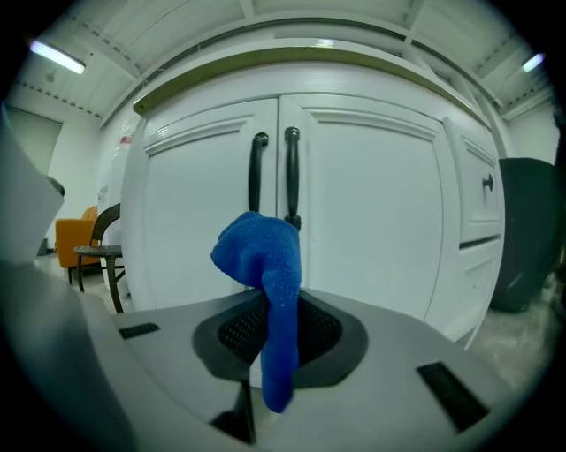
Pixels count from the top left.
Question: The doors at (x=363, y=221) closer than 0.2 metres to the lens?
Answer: Yes

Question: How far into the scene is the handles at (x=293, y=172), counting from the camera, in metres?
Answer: 0.12 metres

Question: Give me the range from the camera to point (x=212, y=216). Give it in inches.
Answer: 6 inches

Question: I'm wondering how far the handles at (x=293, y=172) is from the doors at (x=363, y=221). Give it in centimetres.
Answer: 10 centimetres

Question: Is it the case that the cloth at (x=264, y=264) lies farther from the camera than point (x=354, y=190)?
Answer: No

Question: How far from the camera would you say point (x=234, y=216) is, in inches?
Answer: 6 inches

